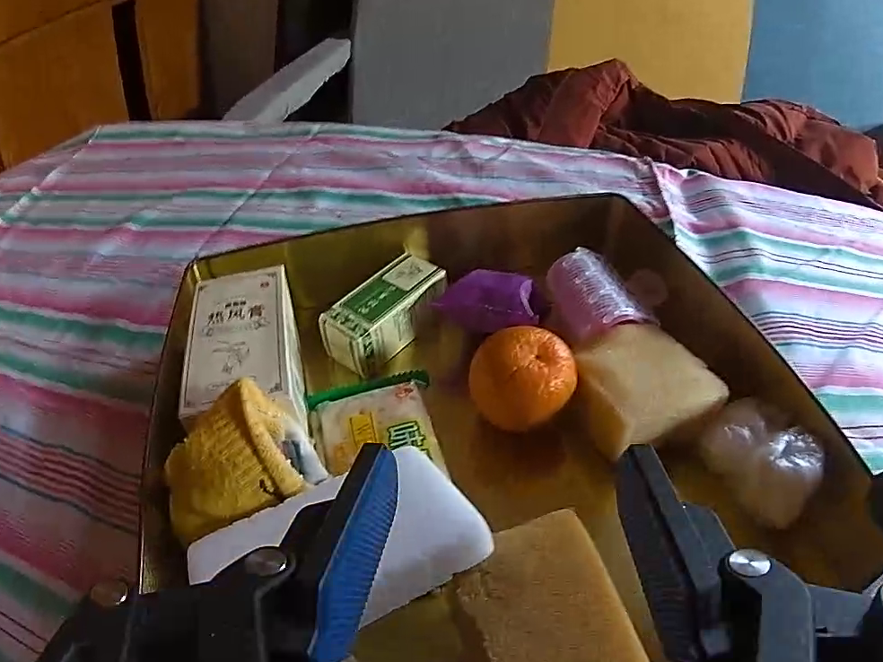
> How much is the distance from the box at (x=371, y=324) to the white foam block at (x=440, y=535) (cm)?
14
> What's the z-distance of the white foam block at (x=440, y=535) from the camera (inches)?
6
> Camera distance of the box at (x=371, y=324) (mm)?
276
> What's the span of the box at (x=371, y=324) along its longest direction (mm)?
77
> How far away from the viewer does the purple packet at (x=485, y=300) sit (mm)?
287
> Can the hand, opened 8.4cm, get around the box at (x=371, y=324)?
yes
